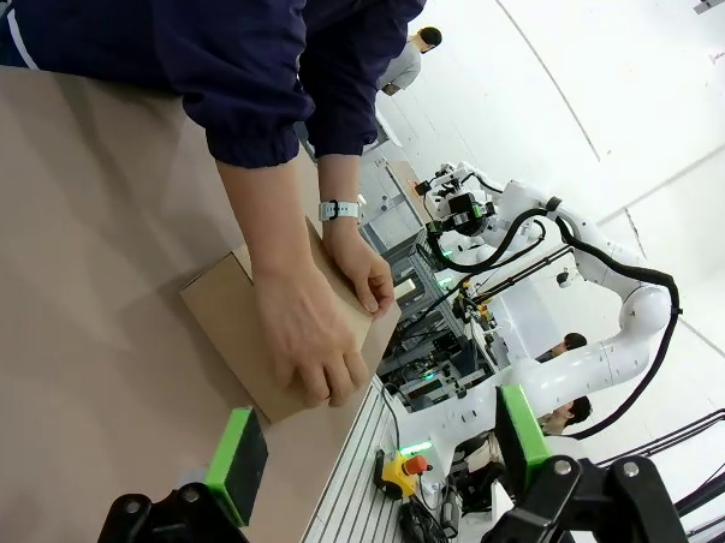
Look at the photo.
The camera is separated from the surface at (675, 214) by 346.4 centimeters.
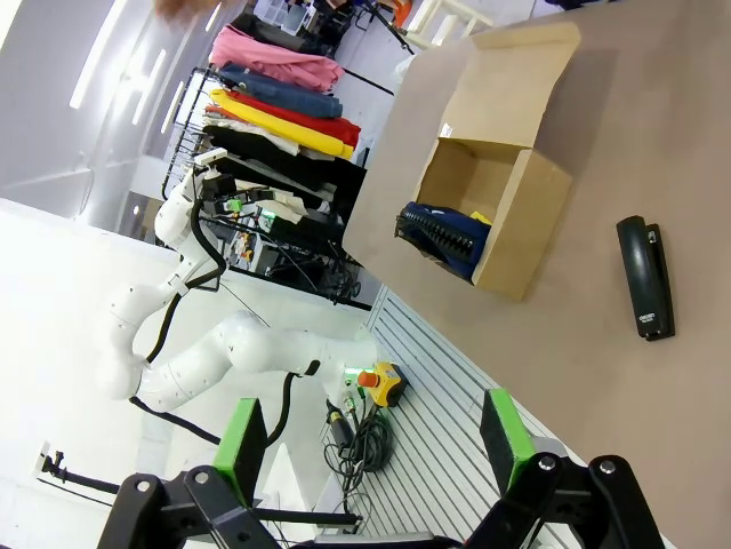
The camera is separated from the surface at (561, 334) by 45.0 centimeters.
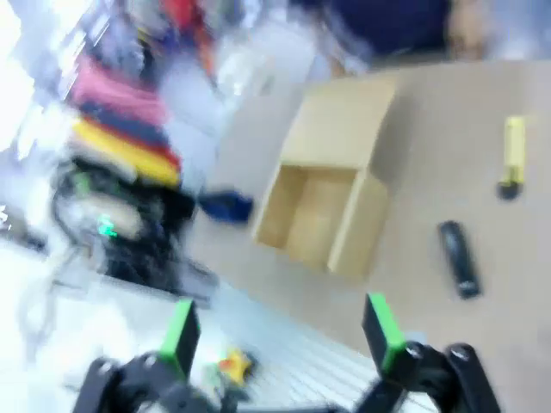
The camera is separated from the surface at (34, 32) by 239.0 centimeters.
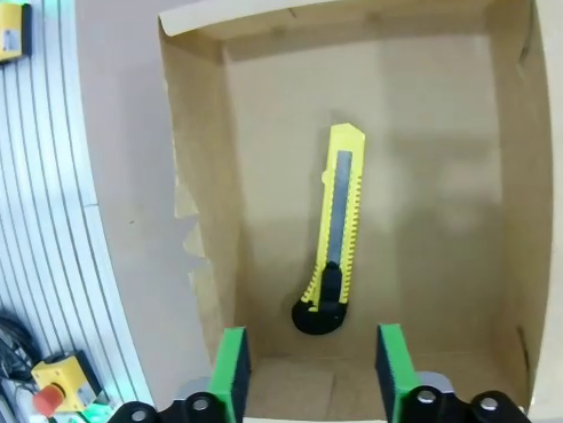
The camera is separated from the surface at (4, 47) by 41.1 centimeters.
